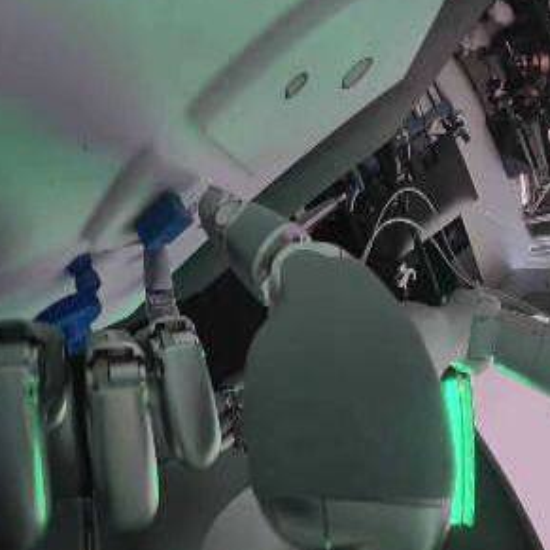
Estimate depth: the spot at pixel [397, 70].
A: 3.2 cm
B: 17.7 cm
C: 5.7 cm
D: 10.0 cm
B
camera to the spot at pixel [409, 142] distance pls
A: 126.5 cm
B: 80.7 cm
A
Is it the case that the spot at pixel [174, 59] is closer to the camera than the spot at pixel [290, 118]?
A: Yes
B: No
A
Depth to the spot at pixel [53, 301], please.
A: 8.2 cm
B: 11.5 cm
B
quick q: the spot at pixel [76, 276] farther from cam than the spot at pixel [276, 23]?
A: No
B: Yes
B
